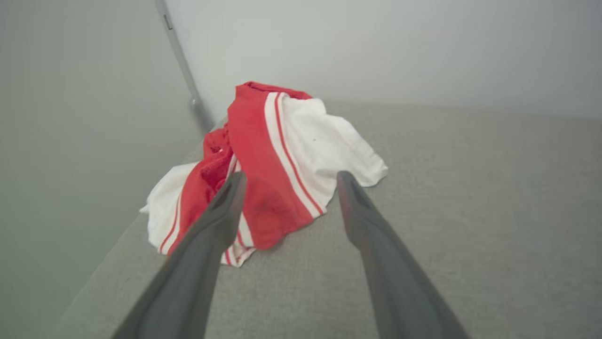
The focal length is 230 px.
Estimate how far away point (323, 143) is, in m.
0.244
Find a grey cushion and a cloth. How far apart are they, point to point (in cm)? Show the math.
Grey cushion: pixel (487, 196), depth ≈ 21.7 cm
Cloth: pixel (285, 142), depth ≈ 23.8 cm
Difference across the image ≈ 20.4 cm
Depth difference = 23.8 - 21.7 = 2.1 cm
Distance = √(difference across the image² + depth difference²) = √(20.4² + 2.1²) = 20.5 cm
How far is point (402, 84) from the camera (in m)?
0.538
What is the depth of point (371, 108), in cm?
37.6
